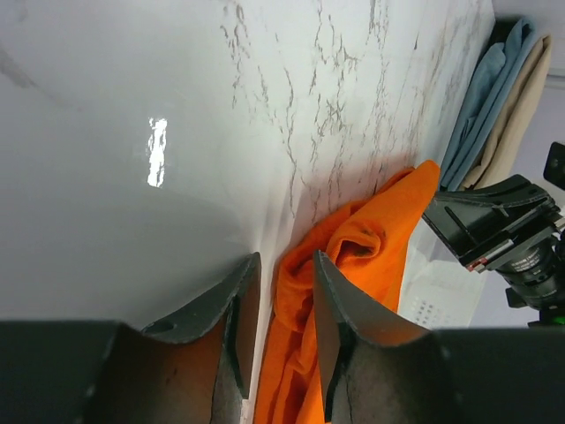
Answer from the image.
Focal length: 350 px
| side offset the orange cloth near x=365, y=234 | 0.038 m to the right |
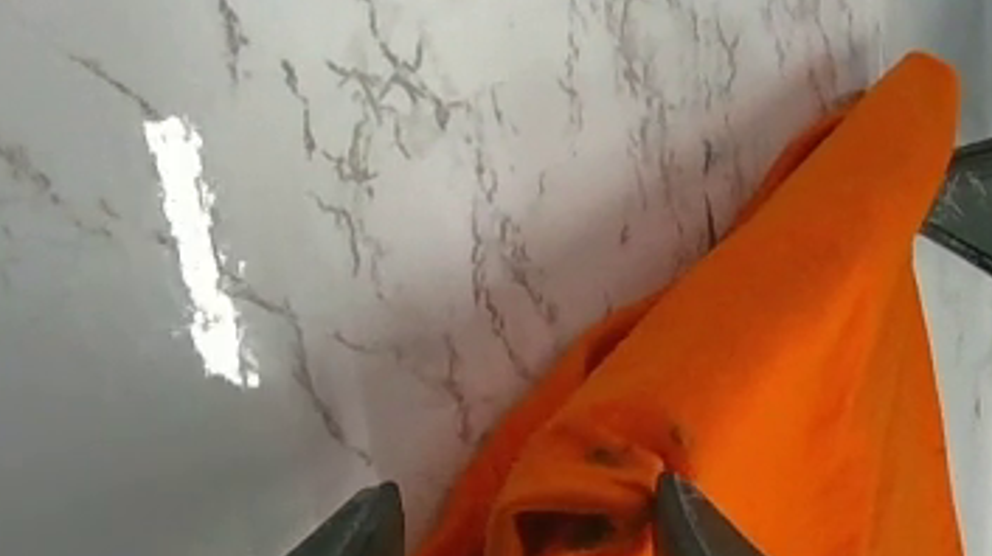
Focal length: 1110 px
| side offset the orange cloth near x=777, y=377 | 0.043 m to the right |
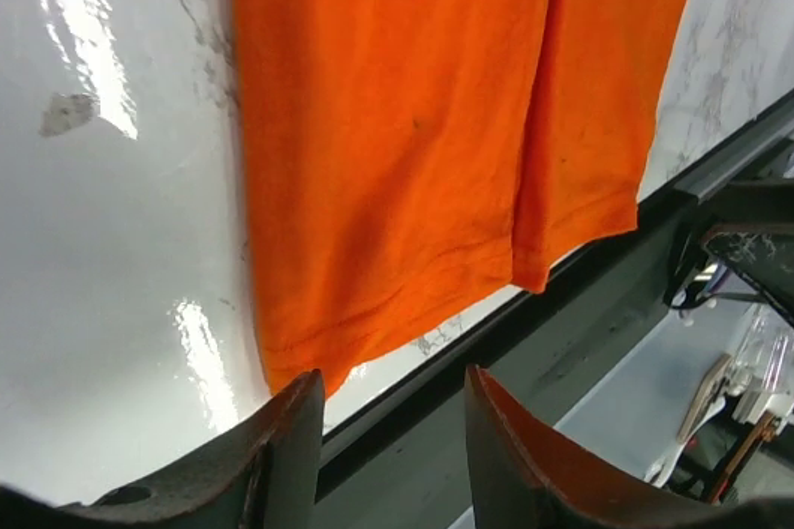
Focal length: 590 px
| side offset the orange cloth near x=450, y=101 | 0.018 m to the right |
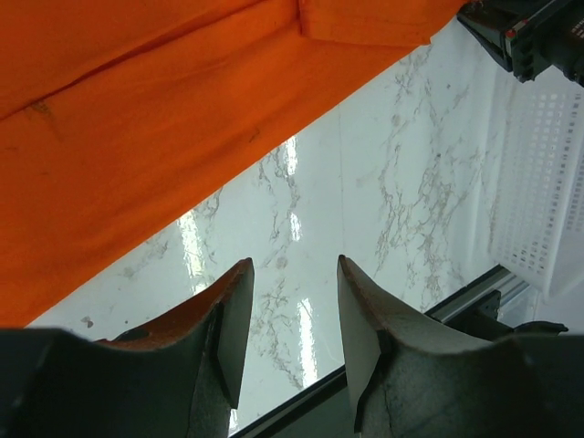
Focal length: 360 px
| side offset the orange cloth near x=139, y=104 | 0.100 m to the left |
